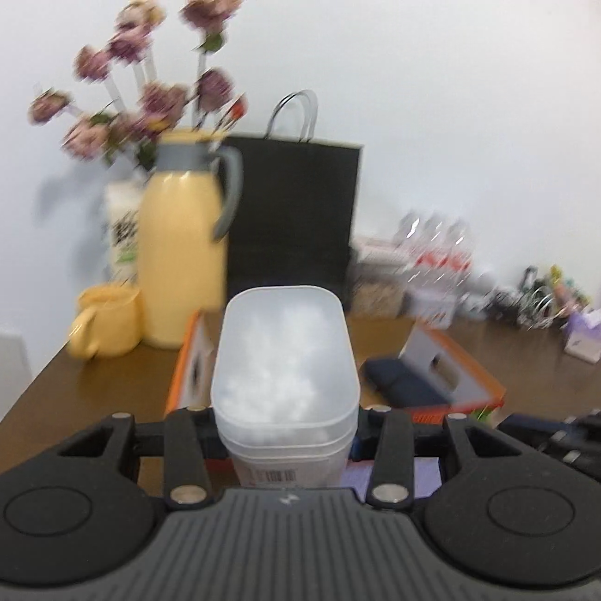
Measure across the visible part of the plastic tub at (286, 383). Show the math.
Real span ≈ 4.4 cm
Edges: (211, 386), (359, 386)
Span in pixels = 359 - 211 = 148 px
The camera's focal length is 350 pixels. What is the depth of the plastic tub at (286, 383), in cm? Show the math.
Depth = focal length × real span / span in pixels = 350 × 4.4 / 148 = 10.4 cm
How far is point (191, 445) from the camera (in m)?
0.081
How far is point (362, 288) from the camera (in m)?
0.645
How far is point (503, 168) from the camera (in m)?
0.700
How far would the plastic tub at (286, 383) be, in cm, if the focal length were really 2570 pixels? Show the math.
Depth = focal length × real span / span in pixels = 2570 × 4.4 / 148 = 76.4 cm
